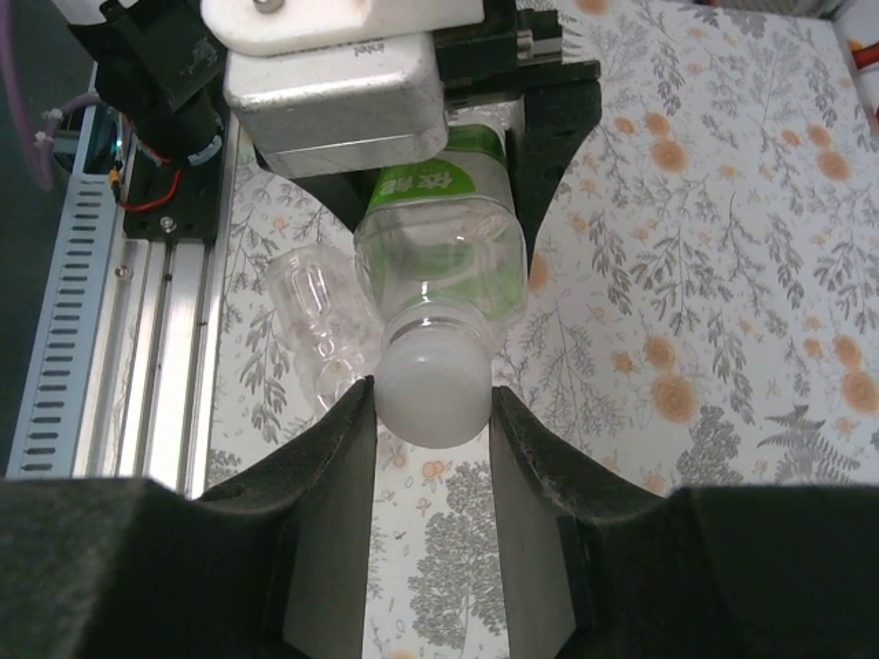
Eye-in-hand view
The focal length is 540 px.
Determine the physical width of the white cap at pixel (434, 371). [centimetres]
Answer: about 3.0 centimetres
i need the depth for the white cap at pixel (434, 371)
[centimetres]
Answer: about 13.7 centimetres
